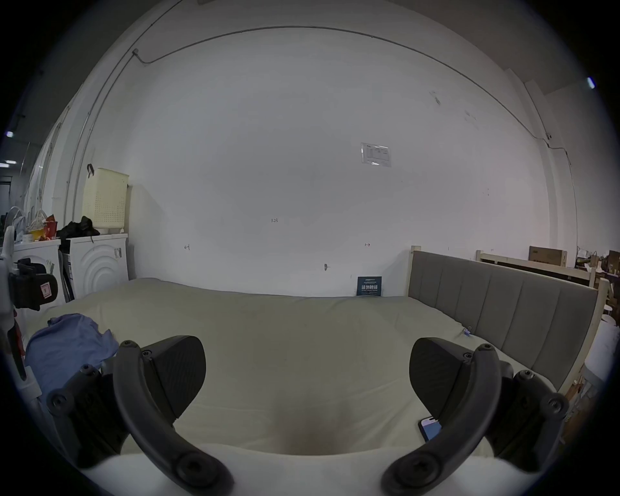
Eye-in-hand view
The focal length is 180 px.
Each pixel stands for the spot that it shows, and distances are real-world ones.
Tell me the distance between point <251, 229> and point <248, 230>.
18 mm
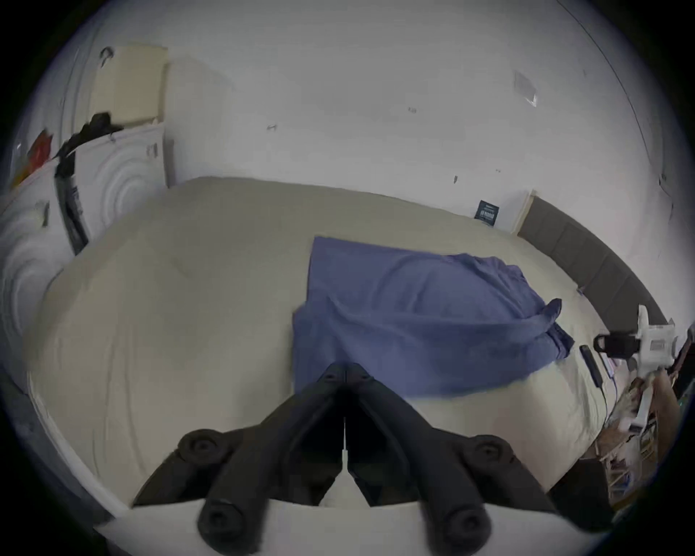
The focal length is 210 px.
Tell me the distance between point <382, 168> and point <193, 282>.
940 mm
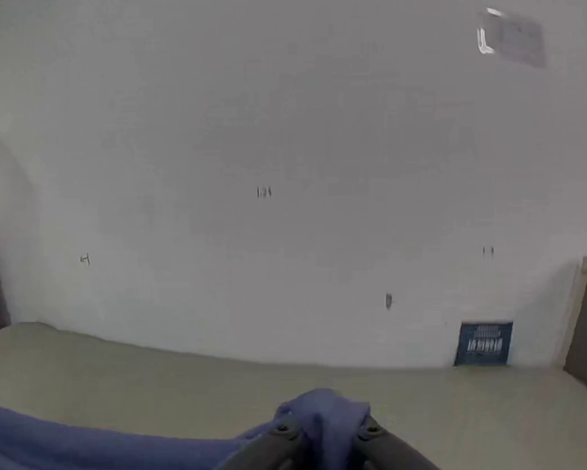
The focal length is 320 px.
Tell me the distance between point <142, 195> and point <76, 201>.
281 mm
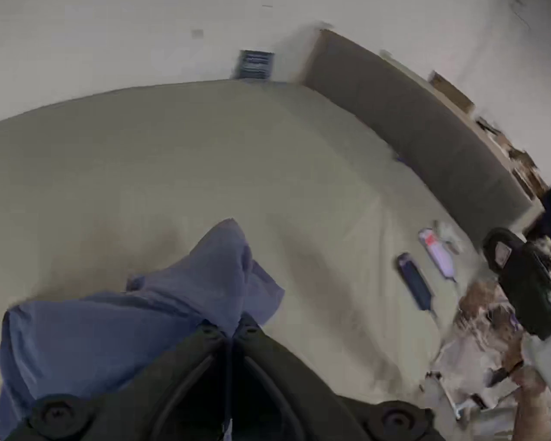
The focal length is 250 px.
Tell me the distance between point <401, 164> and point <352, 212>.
385 mm
